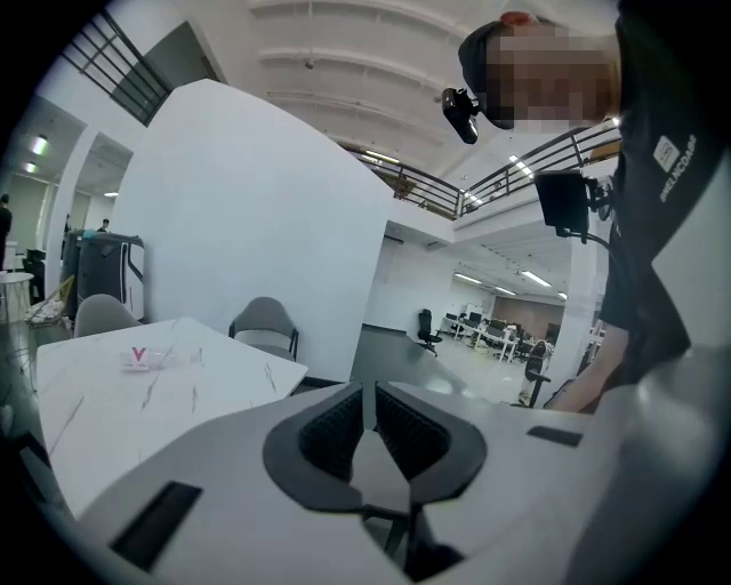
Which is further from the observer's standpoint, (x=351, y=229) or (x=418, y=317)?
(x=418, y=317)

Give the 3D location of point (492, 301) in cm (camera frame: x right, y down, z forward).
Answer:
(441.4, 22.4, 529.7)

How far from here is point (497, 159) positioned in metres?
3.354

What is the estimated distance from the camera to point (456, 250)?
382.9 cm

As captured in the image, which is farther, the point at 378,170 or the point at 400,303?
the point at 400,303

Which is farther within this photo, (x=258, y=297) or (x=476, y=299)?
(x=476, y=299)

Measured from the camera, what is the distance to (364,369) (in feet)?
7.046

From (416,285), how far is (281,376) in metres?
4.100

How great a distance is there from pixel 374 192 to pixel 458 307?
15.772 feet

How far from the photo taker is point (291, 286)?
55.28 inches

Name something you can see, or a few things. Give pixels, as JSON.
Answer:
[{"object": "table", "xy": [127, 389]}]

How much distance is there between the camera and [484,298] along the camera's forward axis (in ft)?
17.161

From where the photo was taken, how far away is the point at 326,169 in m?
1.339

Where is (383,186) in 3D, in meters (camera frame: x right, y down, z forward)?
(0.146, -1.020, 1.466)

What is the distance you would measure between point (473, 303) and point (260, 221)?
5.970m

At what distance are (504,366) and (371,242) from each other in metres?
4.361

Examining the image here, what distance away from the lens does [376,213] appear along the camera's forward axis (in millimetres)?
1484

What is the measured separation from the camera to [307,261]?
1.410 meters
